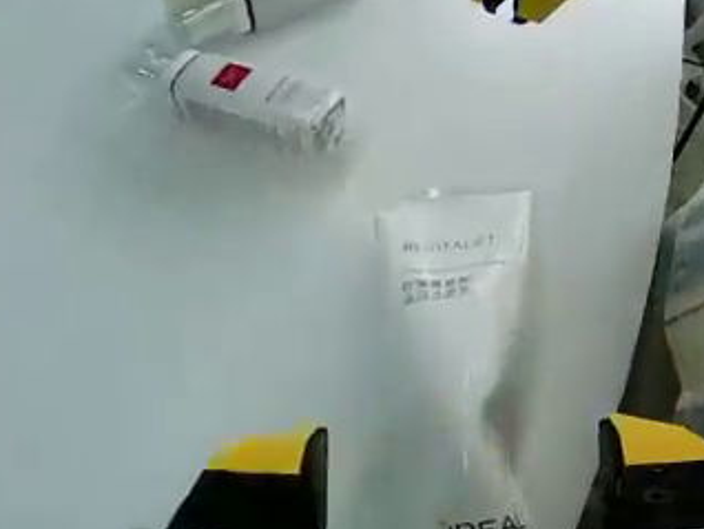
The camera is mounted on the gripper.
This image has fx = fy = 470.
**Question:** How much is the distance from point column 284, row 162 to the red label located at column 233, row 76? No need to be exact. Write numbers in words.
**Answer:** five centimetres

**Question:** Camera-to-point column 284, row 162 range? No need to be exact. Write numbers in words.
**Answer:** twenty-one centimetres

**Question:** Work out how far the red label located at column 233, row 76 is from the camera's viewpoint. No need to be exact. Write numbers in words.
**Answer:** nineteen centimetres

